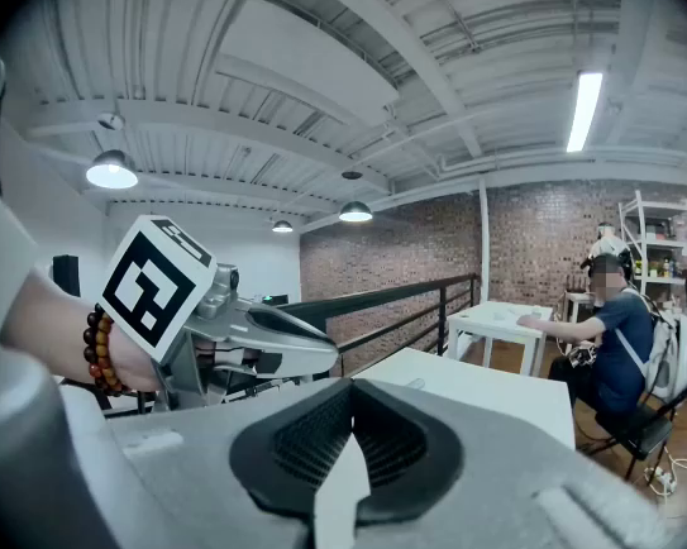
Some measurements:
**Question:** Next, the distance between the spot at <219, 133> and the spot at <358, 147>. Measure in m. Digits only.
**Answer:** 1.90

**Question:** What's the depth to the spot at <358, 147>? Measure in m. Digits only.
**Answer:** 2.63

**Question:** Need to know how much deeper the spot at <351, 141> is than the spot at <219, 133>. Measure in m. Digits only.
**Answer:** 0.78

**Question:** From the spot at <351, 141>, how far is the spot at <452, 130>? Measure in m. Digits only.
**Answer:** 1.42

**Question:** Estimate the depth separation of the spot at <225, 246> relative to the spot at <452, 130>. Measure in m. Digits only.
**Answer:** 2.69

**Question:** What distance is the spot at <409, 344> from the camera at? Measure in m. Digits only.
**Answer:** 1.25

**Question:** distance from camera to the spot at <194, 203>? Measure in m. Digits only.
**Answer:** 4.10

